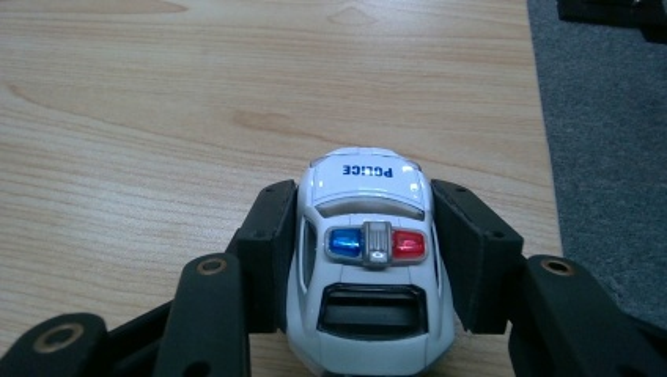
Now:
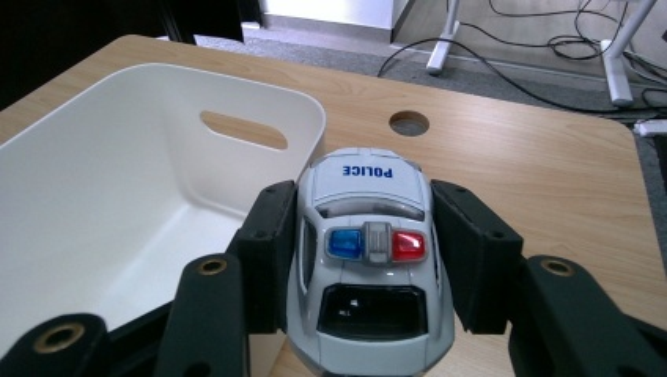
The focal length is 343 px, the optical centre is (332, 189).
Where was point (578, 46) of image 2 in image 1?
out of view
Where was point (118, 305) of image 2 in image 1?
out of view
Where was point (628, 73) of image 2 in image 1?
out of view
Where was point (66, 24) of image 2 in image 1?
out of view
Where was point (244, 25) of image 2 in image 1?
out of view
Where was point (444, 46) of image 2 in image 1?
out of view
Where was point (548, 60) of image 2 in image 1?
out of view
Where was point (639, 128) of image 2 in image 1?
out of view
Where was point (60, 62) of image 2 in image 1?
out of view
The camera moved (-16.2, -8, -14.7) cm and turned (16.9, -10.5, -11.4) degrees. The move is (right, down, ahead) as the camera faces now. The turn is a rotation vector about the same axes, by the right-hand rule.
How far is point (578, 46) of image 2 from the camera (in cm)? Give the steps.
Same point in image 1: out of view, so can't triangulate
Depth ~ 172.6 cm
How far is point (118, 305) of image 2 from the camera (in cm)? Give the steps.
Same point in image 1: out of view, so can't triangulate
Depth ~ 28.5 cm
